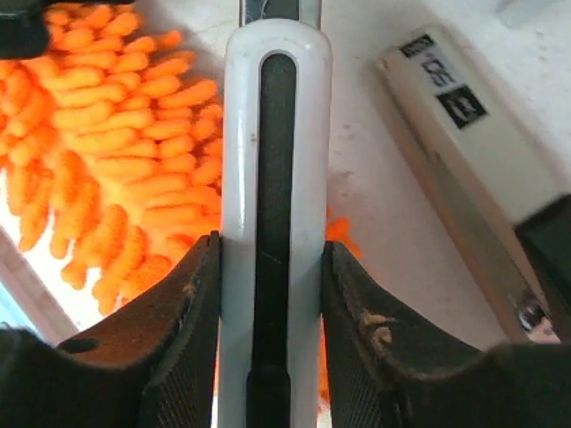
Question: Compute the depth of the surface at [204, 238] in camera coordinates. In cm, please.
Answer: roughly 13.3 cm

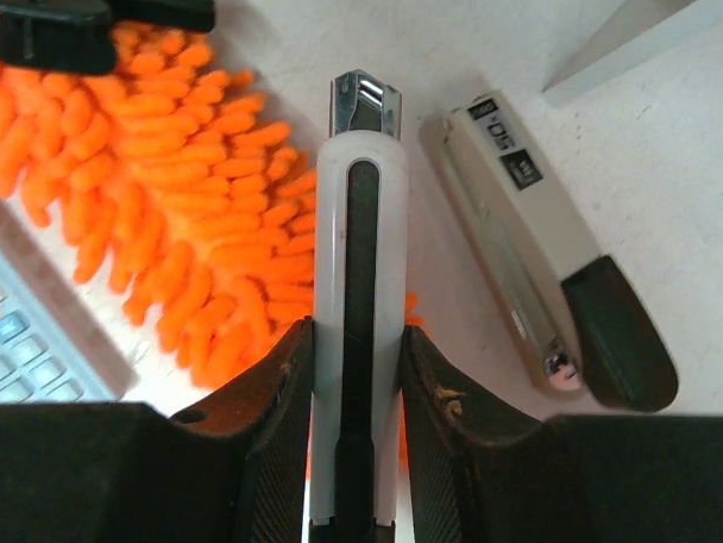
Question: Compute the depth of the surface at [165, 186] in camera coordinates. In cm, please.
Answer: roughly 16.5 cm

